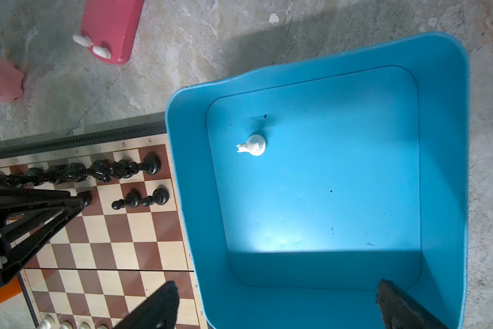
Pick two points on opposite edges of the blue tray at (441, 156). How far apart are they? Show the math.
Real size ≈ 18.6 cm
Edge pixels: (186, 230), (467, 178)
Apparent size = √((467 - 186)² + (230 - 178)²) = 286 px
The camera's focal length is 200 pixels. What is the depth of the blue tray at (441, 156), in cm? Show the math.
Distance = focal length · real size / apparent size = 200 · 18.6 / 286 = 13.0 cm
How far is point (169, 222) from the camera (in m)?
0.208
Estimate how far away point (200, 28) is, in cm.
18.6
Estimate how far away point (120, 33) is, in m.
0.189
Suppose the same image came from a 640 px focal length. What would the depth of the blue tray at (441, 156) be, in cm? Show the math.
Distance = focal length · real size / apparent size = 640 · 18.6 / 286 = 41.6 cm
